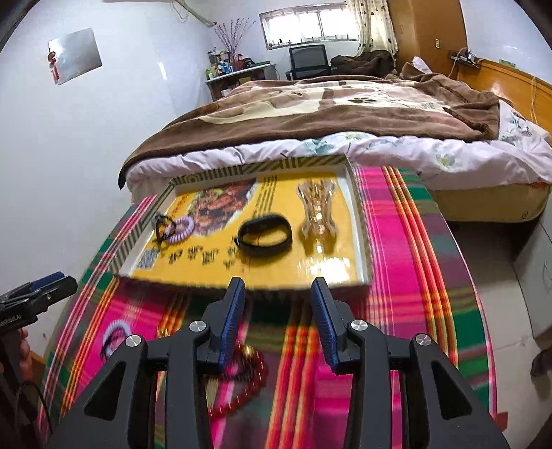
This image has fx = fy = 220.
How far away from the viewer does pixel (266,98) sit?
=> 97.4 centimetres
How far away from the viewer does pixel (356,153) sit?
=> 51.3 centimetres
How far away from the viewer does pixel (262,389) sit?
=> 14.3 centimetres
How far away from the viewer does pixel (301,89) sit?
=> 115.3 centimetres
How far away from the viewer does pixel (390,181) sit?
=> 30.3 centimetres
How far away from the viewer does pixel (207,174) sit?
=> 38.3 centimetres
